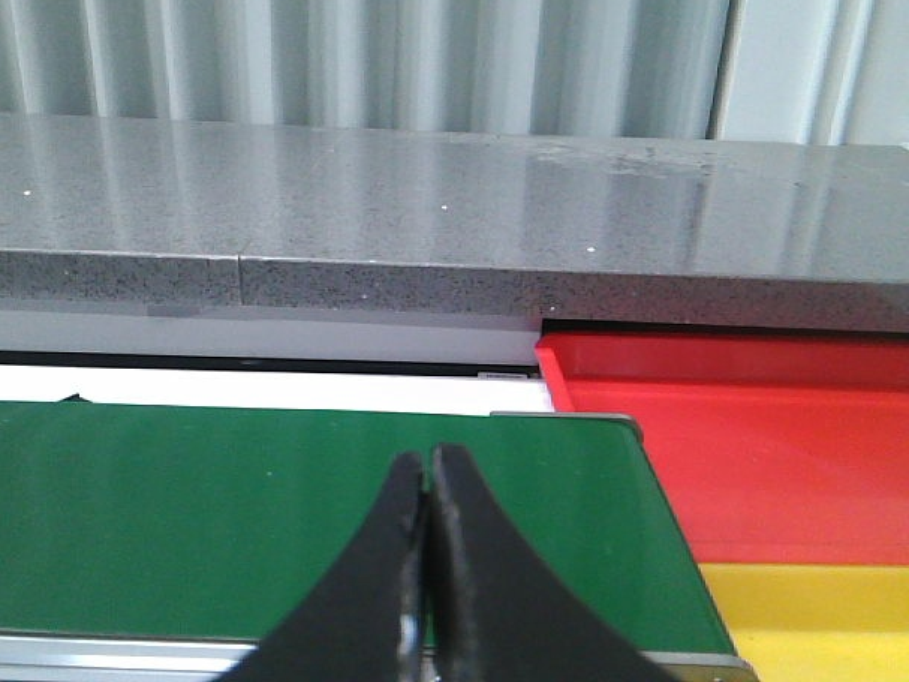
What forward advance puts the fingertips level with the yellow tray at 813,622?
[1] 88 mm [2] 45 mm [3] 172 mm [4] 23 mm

[3]

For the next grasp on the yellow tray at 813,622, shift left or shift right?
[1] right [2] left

[1]

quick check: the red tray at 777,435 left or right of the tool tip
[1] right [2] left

[1]

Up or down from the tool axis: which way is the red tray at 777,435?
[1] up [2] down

[2]

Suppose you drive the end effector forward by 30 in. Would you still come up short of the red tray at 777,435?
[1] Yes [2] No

[2]

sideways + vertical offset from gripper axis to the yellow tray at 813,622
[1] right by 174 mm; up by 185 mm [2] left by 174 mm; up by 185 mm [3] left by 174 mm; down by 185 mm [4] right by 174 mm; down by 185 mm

[4]

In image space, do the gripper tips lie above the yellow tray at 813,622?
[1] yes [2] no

[1]

